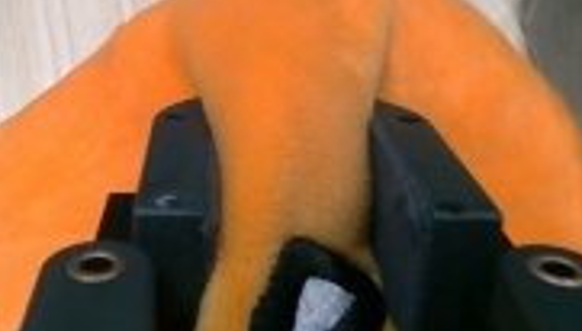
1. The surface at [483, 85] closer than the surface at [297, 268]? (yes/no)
No.
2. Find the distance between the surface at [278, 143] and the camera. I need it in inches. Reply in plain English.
The surface at [278, 143] sits 4 in from the camera.
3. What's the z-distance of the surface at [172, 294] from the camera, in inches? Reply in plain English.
In camera coordinates, the surface at [172, 294] has a depth of 3 in.
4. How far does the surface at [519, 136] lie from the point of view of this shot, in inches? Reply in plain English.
Looking through the camera, the surface at [519, 136] is about 5 in away.
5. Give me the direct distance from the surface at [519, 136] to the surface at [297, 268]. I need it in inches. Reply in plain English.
The 3D distance between the surface at [519, 136] and the surface at [297, 268] comes to 2 in.
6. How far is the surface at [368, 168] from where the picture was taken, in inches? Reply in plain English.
The z-distance from the camera to the surface at [368, 168] is 4 in.
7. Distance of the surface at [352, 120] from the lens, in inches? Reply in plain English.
From the viewpoint of this photo, the surface at [352, 120] is 4 in away.
